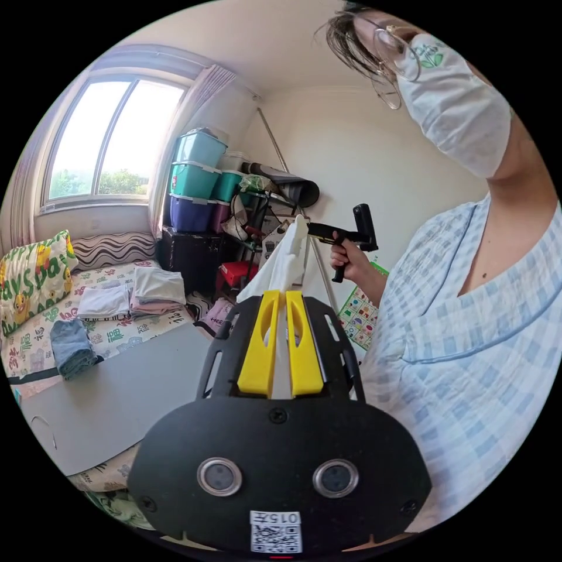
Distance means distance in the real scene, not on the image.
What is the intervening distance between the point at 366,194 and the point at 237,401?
1.653m

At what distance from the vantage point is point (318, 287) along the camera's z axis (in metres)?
1.635

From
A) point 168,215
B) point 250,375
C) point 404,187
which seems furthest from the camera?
point 168,215

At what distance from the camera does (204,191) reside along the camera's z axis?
54.24 inches

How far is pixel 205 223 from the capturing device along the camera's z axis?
1.599m

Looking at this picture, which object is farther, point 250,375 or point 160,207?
point 160,207

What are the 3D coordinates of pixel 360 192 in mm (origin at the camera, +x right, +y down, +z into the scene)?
(686, -858, 1257)

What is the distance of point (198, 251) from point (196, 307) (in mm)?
607

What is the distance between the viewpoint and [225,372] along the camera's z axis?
0.210ft

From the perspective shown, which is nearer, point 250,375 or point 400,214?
point 250,375

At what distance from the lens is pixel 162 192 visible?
1320 mm

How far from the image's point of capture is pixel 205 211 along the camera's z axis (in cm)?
148.8

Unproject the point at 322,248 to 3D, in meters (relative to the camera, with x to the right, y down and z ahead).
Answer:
(0.368, -0.371, 1.542)

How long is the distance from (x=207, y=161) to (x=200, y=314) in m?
1.571

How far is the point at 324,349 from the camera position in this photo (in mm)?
76

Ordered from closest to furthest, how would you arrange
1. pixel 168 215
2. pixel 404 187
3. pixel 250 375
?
pixel 250 375
pixel 404 187
pixel 168 215

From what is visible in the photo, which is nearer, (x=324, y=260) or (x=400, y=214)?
(x=400, y=214)

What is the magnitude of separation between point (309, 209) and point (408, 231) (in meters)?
0.961

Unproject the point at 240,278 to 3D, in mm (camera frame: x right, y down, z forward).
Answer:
(-456, -82, 1662)

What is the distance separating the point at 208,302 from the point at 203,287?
229mm

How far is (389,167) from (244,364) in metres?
1.777

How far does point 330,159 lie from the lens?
1.312m

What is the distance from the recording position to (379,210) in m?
1.210
